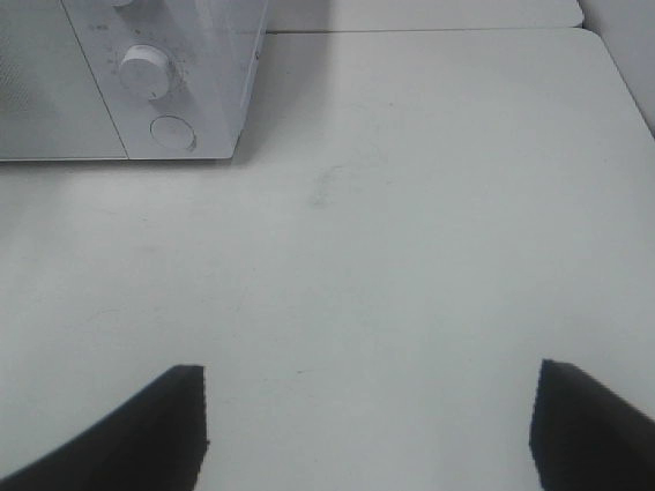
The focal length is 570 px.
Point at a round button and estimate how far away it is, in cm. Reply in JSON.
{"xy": [147, 68], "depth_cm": 43.8}
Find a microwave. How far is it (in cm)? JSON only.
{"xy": [109, 80], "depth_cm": 46.3}
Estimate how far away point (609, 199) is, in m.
0.516
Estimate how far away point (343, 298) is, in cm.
44.5
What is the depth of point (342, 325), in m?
0.430
